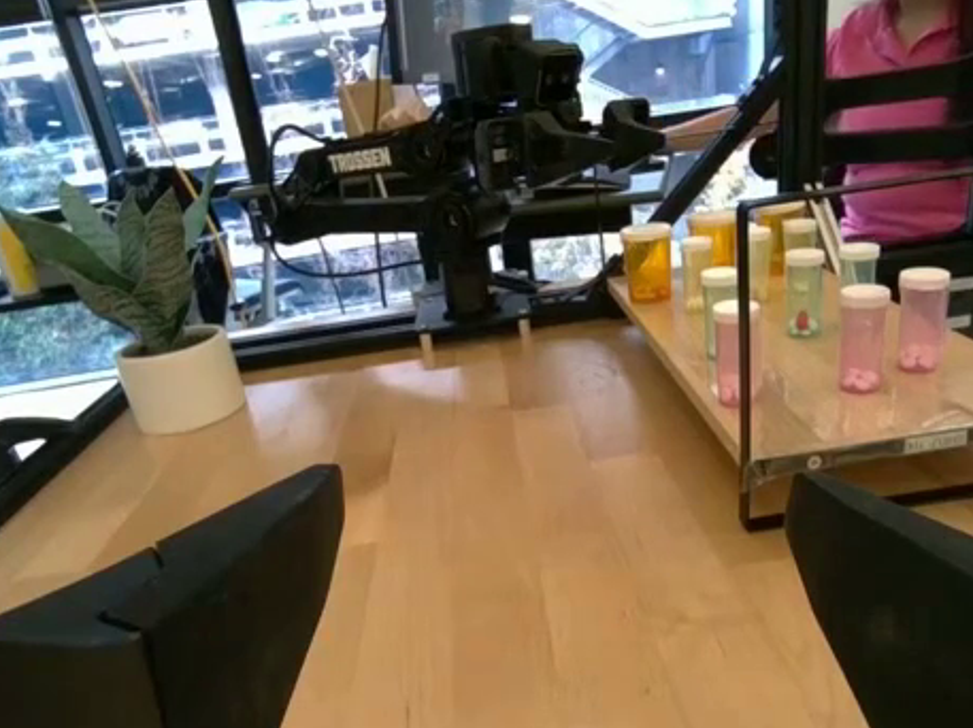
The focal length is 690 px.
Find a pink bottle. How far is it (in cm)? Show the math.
Position in the image: (867, 299)
Opposite edges: (861, 393), (865, 286)
Apparent size = sqrt((865 - 861)^2 + (393 - 286)^2) = 107 px
Actual size ≈ 6.5 cm
Distance from the camera = focal length * actual size / apparent size = 690 * 6.5 / 107 = 41.9 cm
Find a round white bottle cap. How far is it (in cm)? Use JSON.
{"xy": [801, 258], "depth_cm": 49.6}
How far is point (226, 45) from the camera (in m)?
1.10
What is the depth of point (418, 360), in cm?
71.7
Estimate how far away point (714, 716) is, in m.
0.28
